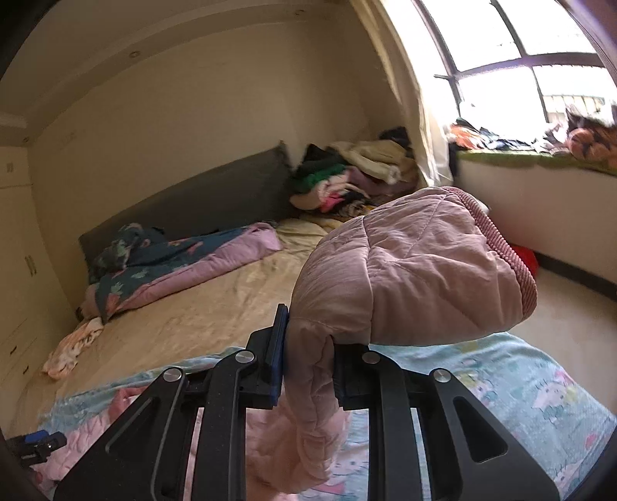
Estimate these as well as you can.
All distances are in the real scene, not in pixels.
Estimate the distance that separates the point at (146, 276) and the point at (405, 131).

It's about 207.9 centimetres.

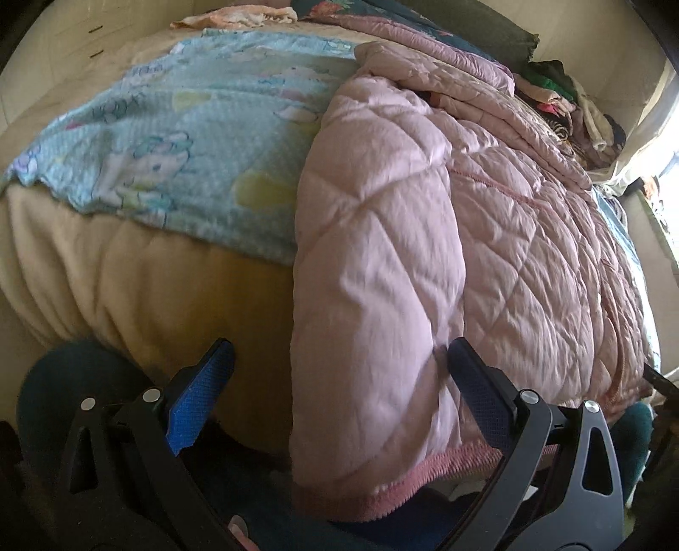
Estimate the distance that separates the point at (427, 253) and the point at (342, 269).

It's about 4.0 centimetres.

